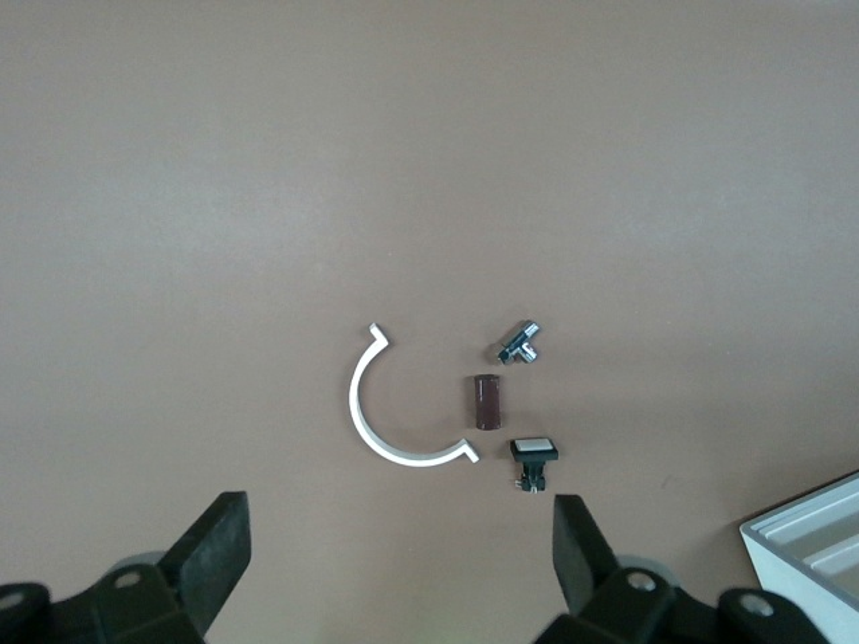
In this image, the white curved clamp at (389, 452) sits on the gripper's left.
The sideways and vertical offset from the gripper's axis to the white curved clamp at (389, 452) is 4.1 cm to the left and 12.0 cm down.
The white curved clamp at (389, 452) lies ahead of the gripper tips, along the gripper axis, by 42.9 cm.
